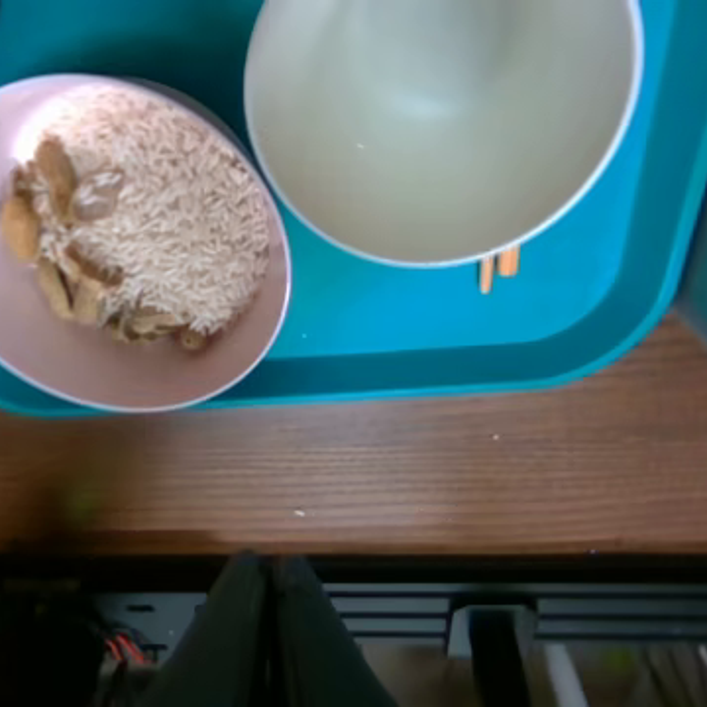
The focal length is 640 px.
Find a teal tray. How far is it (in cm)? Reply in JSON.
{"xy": [393, 332], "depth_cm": 26.8}
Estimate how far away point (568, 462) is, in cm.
30.5
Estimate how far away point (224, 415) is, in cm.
30.4
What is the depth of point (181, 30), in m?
0.204
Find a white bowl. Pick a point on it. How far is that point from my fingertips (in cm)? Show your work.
Where the fingertips would meet: pixel (264, 581), depth ≈ 9.5 cm
White bowl: pixel (440, 108), depth ≈ 20.4 cm
Forward = object depth − fingertip depth = 20.4 − 9.5 = 10.9 cm
Right of the fingertips ≈ 5.6 cm
Down from the fingertips ≈ -11.3 cm
Distance = √(forward² + right² + down²) = √(10.9² + 5.6² + (-11.3)²) = 16.7 cm
